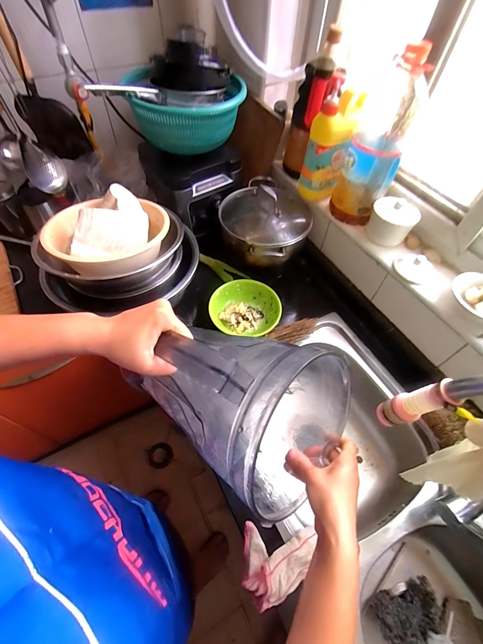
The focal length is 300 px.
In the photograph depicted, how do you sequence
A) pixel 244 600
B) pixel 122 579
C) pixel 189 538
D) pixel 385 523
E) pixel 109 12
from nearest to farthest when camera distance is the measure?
1. pixel 122 579
2. pixel 385 523
3. pixel 109 12
4. pixel 244 600
5. pixel 189 538

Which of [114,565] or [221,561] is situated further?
[221,561]

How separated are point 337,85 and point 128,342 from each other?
1.981 feet

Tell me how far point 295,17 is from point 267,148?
28.2 cm

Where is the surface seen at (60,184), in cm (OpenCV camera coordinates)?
(-48.0, -36.5, 78.5)

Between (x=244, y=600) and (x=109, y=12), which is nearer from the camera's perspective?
(x=109, y=12)

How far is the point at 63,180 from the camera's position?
0.79 metres

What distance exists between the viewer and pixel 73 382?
91.4 centimetres

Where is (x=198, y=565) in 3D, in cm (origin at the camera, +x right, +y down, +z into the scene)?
(-15.5, 87.1, 106.2)

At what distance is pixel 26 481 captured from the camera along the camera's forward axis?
0.838 feet

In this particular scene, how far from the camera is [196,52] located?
628 millimetres

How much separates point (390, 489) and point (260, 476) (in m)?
0.39

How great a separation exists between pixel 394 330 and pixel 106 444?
1255mm

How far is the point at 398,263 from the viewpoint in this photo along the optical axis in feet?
2.06

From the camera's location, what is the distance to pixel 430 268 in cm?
60.2

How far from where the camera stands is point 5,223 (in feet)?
2.74

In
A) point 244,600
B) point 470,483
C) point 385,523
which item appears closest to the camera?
point 470,483

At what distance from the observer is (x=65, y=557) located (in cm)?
23.0

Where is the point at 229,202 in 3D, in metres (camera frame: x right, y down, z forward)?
(-0.033, -0.314, 0.782)

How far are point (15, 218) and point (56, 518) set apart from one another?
0.89 m

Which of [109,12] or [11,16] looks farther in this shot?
[109,12]

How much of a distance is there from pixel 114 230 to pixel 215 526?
1087mm

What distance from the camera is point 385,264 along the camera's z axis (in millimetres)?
646
